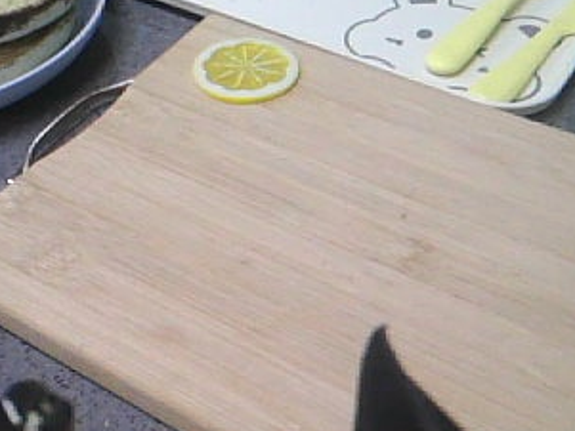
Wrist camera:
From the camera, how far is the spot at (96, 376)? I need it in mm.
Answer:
379
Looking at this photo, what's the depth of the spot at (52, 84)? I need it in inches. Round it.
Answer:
21
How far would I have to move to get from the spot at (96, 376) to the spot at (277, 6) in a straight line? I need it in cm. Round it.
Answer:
30
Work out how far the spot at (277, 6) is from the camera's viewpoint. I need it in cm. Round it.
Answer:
59
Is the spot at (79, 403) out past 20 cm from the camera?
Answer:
Yes.
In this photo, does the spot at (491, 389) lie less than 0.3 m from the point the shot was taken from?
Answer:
No.
